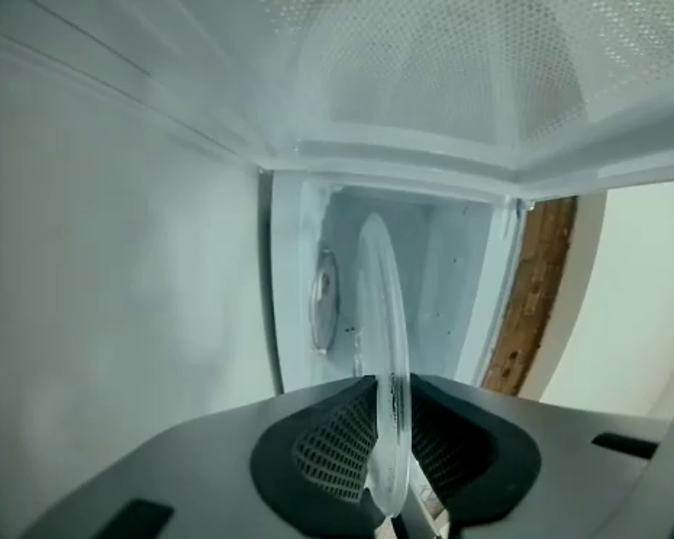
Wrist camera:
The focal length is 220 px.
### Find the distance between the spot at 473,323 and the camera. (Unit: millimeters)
193

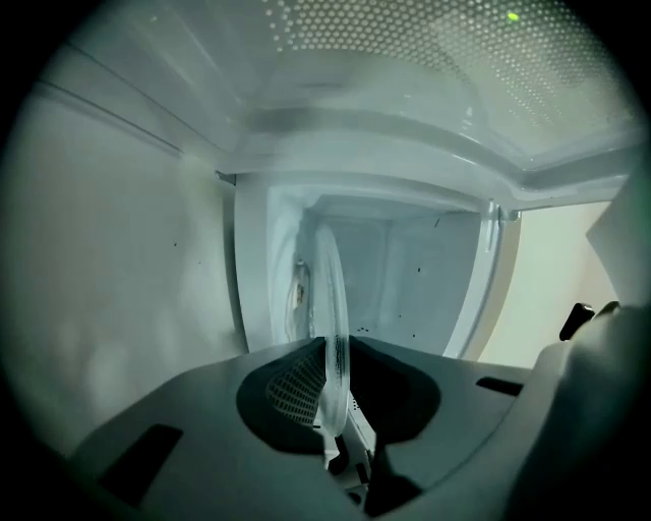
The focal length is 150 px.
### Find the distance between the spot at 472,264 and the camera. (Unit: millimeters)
107

